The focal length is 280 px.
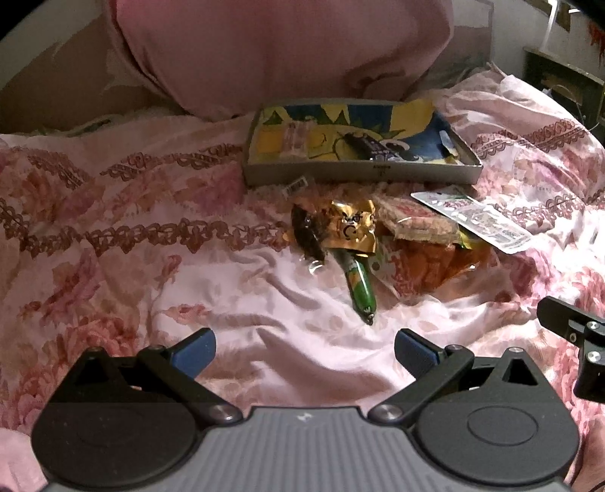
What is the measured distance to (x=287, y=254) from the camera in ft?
0.951

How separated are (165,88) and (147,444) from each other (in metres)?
0.698

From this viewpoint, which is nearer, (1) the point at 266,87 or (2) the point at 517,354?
(2) the point at 517,354

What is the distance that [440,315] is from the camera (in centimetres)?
24.4

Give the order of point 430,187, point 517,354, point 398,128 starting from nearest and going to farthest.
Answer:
point 517,354 < point 430,187 < point 398,128

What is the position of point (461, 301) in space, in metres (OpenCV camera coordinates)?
(0.157, 0.040, 0.251)

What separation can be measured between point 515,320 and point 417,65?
0.624 meters

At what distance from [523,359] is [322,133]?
18.87 inches

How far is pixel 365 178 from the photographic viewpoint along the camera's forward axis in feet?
1.205

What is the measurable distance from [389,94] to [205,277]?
706 mm

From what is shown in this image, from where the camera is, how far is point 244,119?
1.633ft

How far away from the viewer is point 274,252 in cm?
29.3

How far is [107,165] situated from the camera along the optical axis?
0.411 metres

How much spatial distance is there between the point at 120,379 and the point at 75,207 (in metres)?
0.459

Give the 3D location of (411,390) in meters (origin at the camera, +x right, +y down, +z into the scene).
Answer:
(0.029, 0.036, 0.069)

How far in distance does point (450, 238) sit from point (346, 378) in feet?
0.565

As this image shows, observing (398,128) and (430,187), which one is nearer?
(430,187)

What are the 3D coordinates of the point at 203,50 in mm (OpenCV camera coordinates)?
(-248, -513, 502)

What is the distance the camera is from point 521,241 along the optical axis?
0.831ft

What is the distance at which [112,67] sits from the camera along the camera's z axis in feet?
1.723

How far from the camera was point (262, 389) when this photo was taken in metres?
0.197

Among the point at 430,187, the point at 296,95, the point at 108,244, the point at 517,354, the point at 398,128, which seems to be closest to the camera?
the point at 517,354

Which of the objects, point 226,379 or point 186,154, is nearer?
point 226,379
